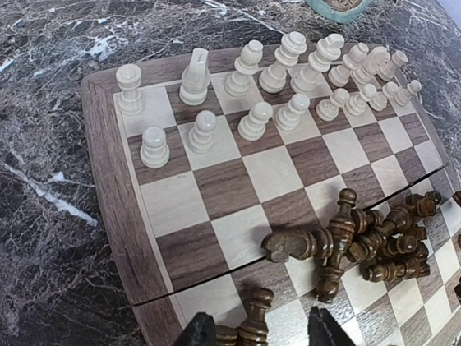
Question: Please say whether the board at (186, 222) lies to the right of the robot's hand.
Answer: Nope.

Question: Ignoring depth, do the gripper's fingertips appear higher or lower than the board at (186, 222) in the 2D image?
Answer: Lower.

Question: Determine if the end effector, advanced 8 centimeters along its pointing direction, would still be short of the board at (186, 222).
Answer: Nope.

